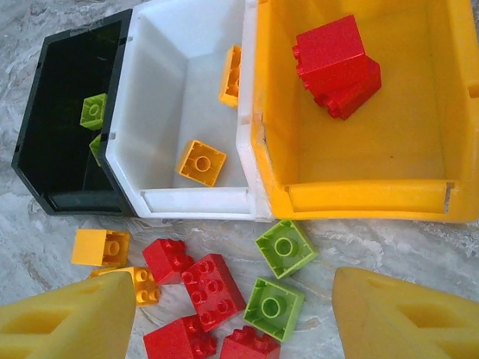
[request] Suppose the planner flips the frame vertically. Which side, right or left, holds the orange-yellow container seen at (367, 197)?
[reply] right
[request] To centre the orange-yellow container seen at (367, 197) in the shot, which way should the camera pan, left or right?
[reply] right
